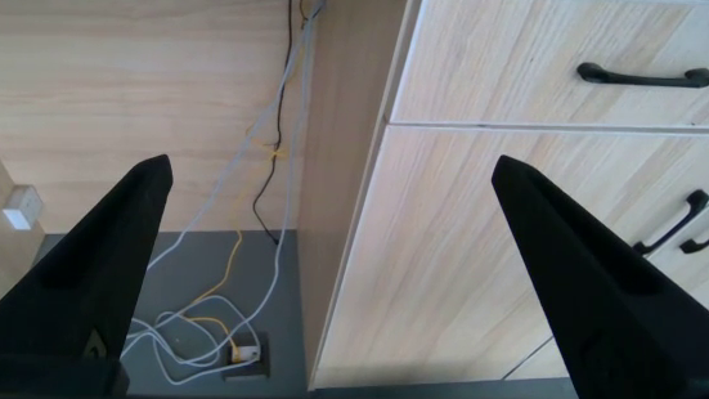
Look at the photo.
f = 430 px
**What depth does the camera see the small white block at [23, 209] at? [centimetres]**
109.4 cm.

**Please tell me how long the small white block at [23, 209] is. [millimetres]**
Best guess, 110 mm.

